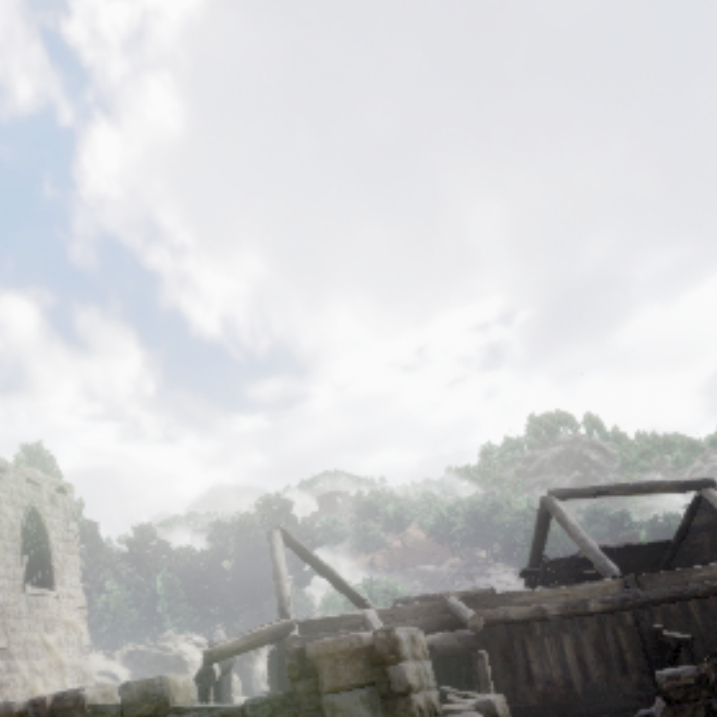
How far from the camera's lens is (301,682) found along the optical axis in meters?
9.02

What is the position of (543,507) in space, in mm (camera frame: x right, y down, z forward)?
(5862, 5192, 29523)

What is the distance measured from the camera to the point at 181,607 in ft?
236

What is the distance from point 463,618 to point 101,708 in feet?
42.7

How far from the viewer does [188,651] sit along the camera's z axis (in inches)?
1728

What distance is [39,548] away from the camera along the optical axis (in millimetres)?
27191

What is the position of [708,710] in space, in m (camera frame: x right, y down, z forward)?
(4.74, 5.05, 12.70)

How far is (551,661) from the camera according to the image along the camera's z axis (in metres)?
23.1

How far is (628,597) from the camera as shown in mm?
23786

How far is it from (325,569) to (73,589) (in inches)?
358

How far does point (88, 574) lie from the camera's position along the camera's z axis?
6479 cm

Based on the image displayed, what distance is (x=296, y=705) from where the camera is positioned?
8.95 metres

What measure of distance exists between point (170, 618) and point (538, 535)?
50533 mm

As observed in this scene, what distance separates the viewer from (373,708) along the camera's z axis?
8.64 m

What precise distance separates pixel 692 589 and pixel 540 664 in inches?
177

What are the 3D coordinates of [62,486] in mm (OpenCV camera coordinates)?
(-10990, 4838, 28639)

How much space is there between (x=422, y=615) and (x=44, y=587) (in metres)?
13.0
